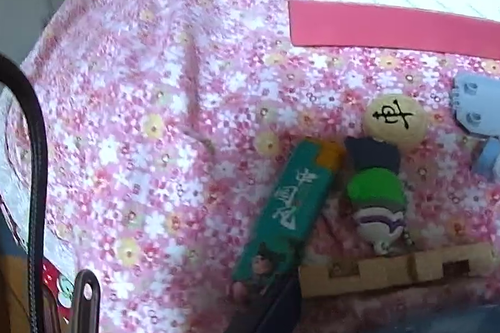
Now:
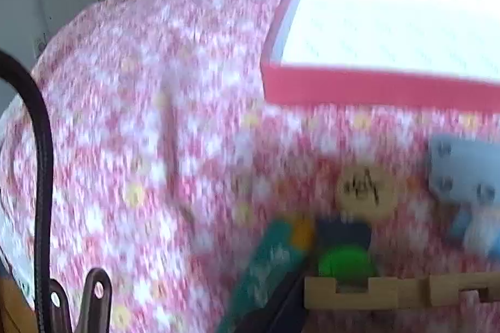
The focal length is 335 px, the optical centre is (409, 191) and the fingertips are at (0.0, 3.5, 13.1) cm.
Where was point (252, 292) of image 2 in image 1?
[277, 215]
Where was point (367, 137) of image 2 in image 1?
[393, 74]
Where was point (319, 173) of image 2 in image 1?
[346, 104]
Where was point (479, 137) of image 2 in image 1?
out of view
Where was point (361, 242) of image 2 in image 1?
[389, 168]
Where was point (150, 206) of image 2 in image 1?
[168, 138]
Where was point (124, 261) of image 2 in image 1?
[138, 192]
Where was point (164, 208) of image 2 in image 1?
[183, 139]
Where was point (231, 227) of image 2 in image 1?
[254, 155]
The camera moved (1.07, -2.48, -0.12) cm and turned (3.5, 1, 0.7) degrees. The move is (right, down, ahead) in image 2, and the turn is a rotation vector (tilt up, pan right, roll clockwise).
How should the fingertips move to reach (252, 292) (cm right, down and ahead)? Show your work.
In image 1: (277, 215)
Lens distortion: too large to triangulate
Estimated depth ≈ 12.6 cm
Right of the camera ≈ -6.6 cm
Down from the camera ≈ 4.3 cm
From the fingertips = (right, down, depth) − fingertips = (-6.6, 4.3, 12.6) − (0.0, 3.5, 13.1) = (-6.6, 0.8, -0.5) cm
Would the fingertips close on that exact spot? no
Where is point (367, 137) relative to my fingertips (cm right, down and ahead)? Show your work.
In image 1: (393, 74)
Lens distortion: too large to triangulate
Estimated depth ≈ 18.8 cm
Right of the camera = (x − centre x) × depth ÷ focal length = (367 − 409) × 18.8 ÷ 335 = -2.4 cm
Down from the camera = (y − centre y) × depth ÷ focal length = (137 − 191) × 18.8 ÷ 335 = -3.0 cm
From the fingertips = (right, down, depth) − fingertips = (-2.4, -3.0, 18.8) − (0.0, 3.5, 13.1) = (-2.4, -6.5, 5.7) cm
Would the fingertips close on that exact spot? no
